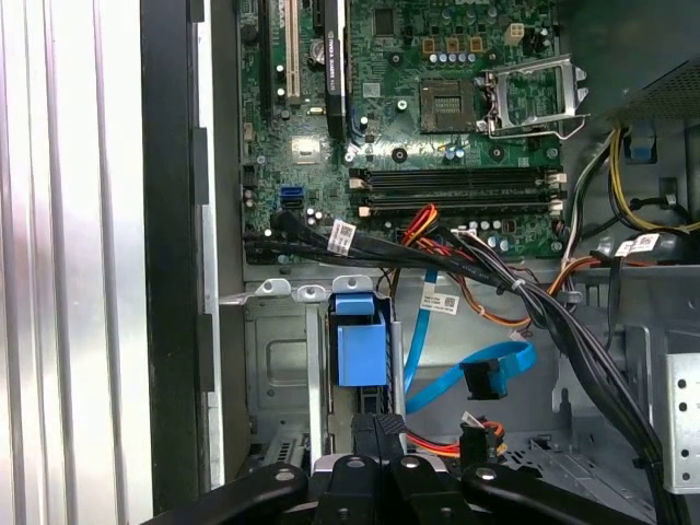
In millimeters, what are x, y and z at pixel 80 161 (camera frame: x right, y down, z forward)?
(-215, -85, 346)

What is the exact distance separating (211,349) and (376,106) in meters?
0.23

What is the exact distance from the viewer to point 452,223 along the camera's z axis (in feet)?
1.07

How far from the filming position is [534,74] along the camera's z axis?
13.11 inches

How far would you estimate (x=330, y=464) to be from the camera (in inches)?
4.67

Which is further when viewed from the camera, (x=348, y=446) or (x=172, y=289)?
(x=348, y=446)

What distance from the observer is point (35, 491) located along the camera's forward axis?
0.34m

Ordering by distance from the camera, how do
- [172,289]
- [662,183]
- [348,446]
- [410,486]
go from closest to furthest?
[410,486] < [172,289] < [348,446] < [662,183]

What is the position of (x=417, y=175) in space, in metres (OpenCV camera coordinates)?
(0.052, -0.068, 0.324)

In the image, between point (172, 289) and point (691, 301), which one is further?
point (691, 301)

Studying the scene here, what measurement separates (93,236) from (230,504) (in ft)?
1.04

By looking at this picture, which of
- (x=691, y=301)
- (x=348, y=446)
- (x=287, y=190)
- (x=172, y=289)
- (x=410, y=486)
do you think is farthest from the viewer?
(x=287, y=190)

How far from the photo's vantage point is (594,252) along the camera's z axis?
0.31 metres

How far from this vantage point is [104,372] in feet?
1.13

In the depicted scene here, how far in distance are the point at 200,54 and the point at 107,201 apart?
0.22 m

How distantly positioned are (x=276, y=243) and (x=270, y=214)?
0.191ft

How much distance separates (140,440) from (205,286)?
0.24 m

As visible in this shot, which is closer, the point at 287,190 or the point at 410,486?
the point at 410,486

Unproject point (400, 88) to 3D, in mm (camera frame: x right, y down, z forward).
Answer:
(41, -138, 333)

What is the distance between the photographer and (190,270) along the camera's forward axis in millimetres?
171

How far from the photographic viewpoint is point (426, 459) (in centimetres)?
11.8

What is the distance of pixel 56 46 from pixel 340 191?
0.26m

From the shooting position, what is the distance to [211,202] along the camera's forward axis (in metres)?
0.18
